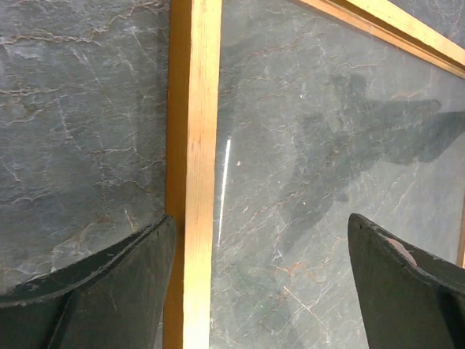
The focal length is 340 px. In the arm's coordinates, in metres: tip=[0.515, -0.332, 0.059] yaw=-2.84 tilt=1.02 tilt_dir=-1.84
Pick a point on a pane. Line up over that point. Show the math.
Pane: pixel (346, 128)
Where the gripper would land: (208, 211)
Gap right in the picture ≈ 0.119 m
Gap up in the picture ≈ 0.048 m
Picture right, in the arm's axes = (cos(yaw), sin(yaw)) = (cos(-2.84), sin(-2.84)) = (-0.955, -0.297)
Picture up, in the arm's axes = (-sin(yaw), cos(yaw)) = (0.297, -0.955)
Move = gap right · picture right + gap up · picture up = 0.119 · (-0.955, -0.297) + 0.048 · (0.297, -0.955) = (-0.099, -0.081) m
New position = tip + move = (0.515, -0.332) + (-0.099, -0.081) = (0.416, -0.413) m
Distance to move = √((-0.099)² + (-0.081)²) = 0.128 m
Lined up to begin with (within 0.02 m)? 0.128 ≥ 0.02, so no
